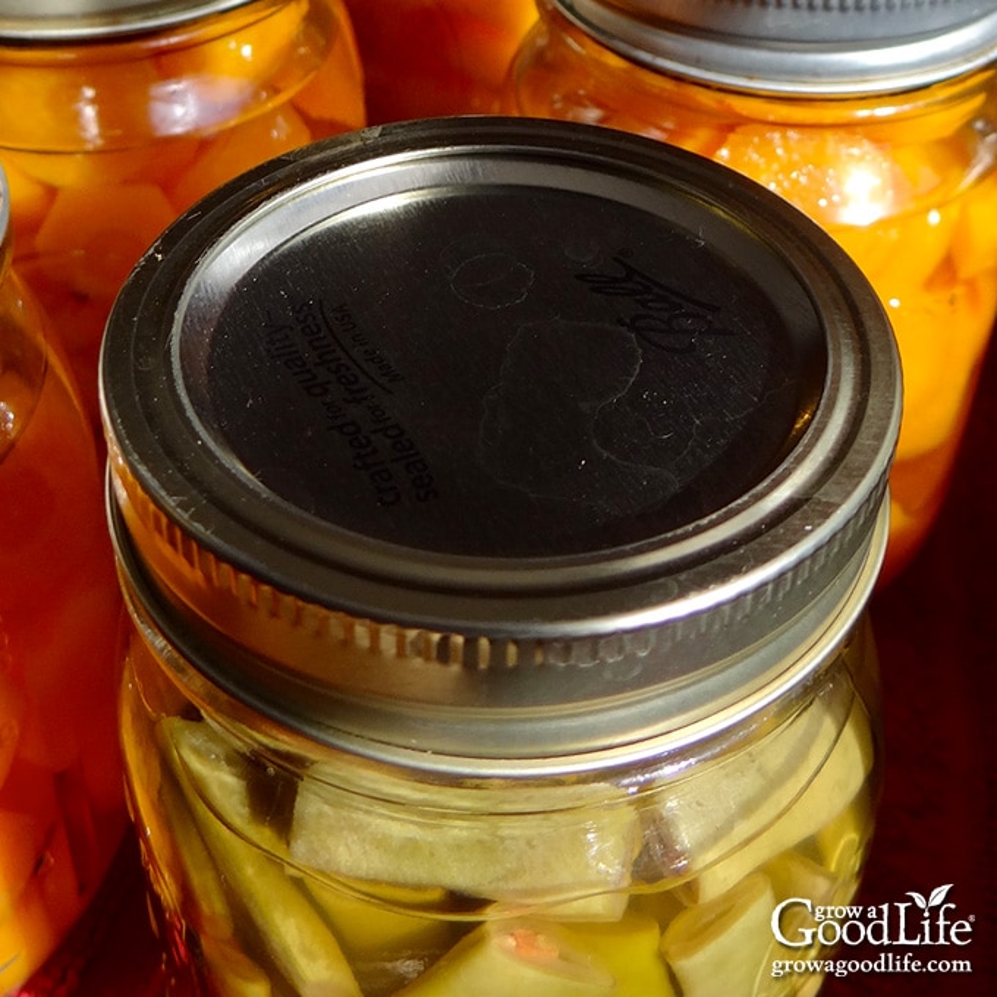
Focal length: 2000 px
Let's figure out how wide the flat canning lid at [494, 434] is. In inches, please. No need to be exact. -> 3 inches
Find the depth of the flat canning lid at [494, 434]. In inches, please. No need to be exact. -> 7 inches
